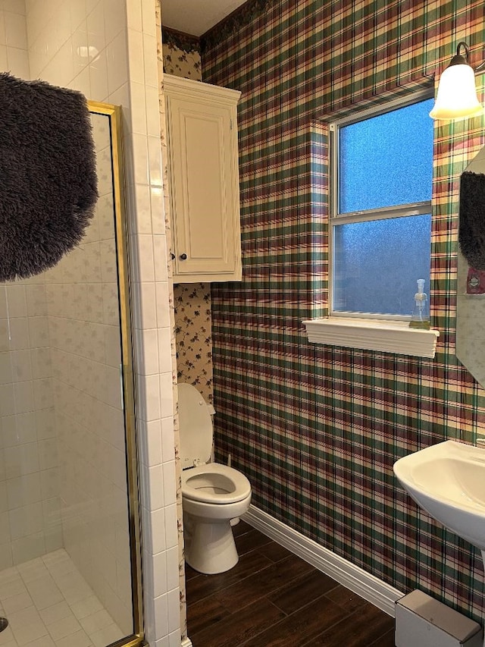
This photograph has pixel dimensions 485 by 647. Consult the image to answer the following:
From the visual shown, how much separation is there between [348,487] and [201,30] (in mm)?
2588

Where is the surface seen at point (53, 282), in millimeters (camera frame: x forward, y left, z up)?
(2068, 797, 172)

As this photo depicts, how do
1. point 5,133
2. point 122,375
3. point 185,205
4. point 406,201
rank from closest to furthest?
1. point 5,133
2. point 122,375
3. point 406,201
4. point 185,205

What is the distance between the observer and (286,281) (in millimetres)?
2512

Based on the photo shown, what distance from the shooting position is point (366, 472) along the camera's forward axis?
2.17 m

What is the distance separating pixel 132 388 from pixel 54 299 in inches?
27.0

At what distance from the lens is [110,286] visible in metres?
1.71

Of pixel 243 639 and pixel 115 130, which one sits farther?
pixel 243 639

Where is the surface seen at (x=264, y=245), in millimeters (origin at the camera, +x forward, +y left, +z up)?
(2631, -120, 418)

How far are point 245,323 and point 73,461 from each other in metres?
1.17

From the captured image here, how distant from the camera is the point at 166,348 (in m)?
1.71

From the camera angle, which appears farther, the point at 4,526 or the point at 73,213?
the point at 4,526

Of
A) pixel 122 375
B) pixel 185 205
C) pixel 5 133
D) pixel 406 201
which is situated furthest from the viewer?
pixel 185 205

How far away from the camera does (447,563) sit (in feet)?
6.10

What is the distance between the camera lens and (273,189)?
2537 millimetres

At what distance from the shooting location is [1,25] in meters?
2.25

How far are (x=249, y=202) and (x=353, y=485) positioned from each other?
1548mm

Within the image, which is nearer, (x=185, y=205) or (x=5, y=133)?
(x=5, y=133)

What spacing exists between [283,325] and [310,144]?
35.1 inches

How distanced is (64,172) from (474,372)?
1525mm

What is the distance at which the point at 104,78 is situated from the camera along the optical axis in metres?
1.69

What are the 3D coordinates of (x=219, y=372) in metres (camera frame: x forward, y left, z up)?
(3.04, 0.14, -0.30)

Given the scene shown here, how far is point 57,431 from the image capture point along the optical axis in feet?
7.50
